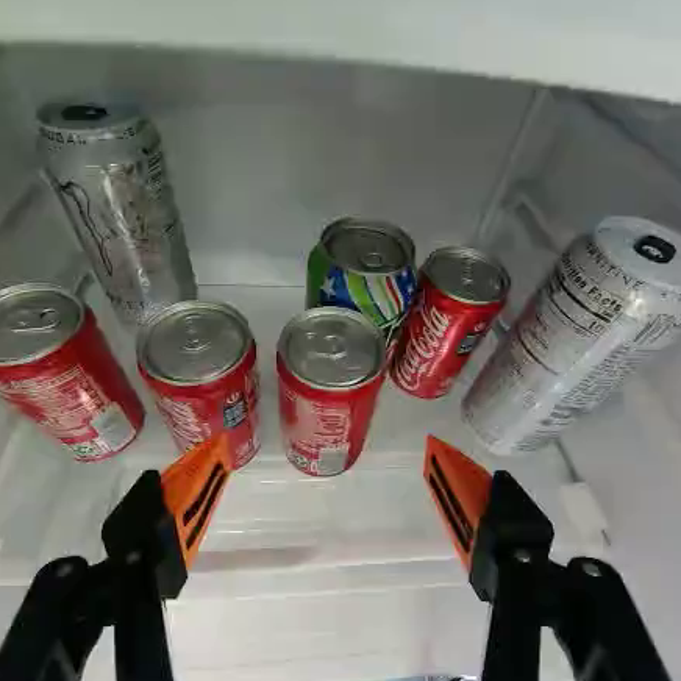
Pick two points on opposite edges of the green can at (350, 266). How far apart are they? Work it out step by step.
Physical span ≈ 6.3 cm
Edge pixels: (315, 248), (412, 297)
Span in the image = √((412 − 315)² + (297 − 248)²) = 109 px
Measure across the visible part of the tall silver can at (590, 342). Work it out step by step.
Physical span ≈ 6.3 cm
Edge pixels: (542, 285), (622, 380)
Span in the image = √((622 − 542)² + (380 − 285)²) = 124 px
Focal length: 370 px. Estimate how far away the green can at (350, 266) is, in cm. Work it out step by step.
Depth = focal length × physical span ÷ span in the image = 370 × 6.3 ÷ 109 = 21.4 cm
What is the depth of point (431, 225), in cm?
34.1
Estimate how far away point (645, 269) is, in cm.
15.8
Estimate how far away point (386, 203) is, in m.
0.321
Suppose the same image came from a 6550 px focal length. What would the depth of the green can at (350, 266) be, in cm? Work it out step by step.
Depth = focal length × physical span ÷ span in the image = 6550 × 6.3 ÷ 109 = 378.6 cm
